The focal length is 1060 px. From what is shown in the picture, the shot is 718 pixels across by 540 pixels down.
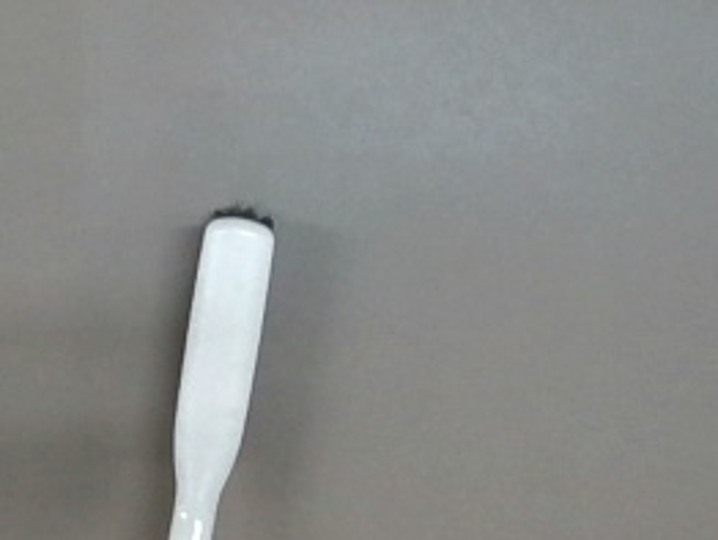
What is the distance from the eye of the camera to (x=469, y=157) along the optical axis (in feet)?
2.072

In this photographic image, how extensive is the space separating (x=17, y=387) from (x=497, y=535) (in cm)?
30.1

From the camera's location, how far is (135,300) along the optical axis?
62.3cm

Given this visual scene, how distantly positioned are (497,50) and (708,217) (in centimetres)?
16.0

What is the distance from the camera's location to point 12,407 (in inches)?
24.53

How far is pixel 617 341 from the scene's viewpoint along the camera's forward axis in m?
0.652

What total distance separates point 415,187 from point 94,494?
10.46 inches

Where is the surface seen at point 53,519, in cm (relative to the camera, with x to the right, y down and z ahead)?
(-18.5, 15.1, 63.2)

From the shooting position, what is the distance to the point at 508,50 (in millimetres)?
626

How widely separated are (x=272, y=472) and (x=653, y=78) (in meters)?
0.324

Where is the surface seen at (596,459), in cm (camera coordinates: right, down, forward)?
(14.0, 11.2, 65.8)

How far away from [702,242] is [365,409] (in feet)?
0.730

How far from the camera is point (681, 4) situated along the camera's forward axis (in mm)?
632

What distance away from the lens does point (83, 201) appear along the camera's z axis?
61.3cm

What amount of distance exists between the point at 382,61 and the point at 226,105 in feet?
0.311

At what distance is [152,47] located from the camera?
1.987 feet

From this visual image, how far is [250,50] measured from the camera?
612 millimetres

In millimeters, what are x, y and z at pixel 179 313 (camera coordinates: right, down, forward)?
(-107, 26, 625)
